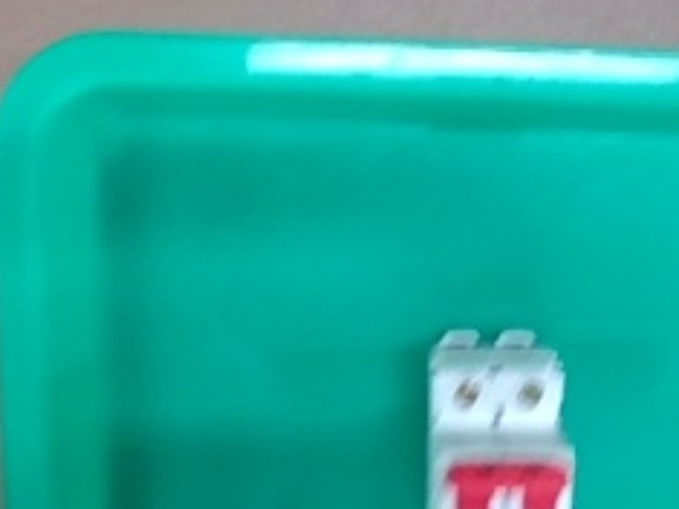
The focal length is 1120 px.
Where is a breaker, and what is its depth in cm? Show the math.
Pixel: (501, 458)
Edges: (429, 477), (573, 477)
Size in the image = 573 − 429 = 144 px
Physical size ≈ 3.8 cm
Depth = focal length × physical size / size in the image = 1120 × 3.8 / 144 = 29.6 cm
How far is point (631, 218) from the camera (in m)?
0.34
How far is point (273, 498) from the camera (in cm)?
36.9
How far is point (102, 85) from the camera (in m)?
0.31
